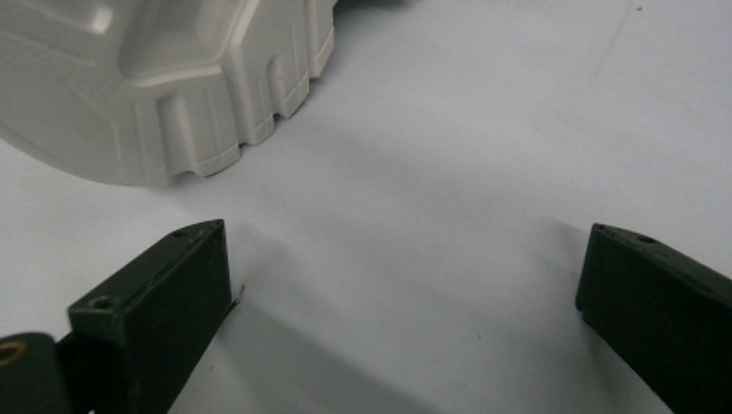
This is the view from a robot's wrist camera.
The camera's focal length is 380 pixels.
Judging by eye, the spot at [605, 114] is 12.4cm from the camera.
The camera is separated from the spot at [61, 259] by 10.5cm.
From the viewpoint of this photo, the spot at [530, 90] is 12.9cm away.
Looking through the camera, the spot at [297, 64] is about 11.6cm away.
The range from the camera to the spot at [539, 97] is 12.8cm.
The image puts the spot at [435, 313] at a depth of 9.8cm.
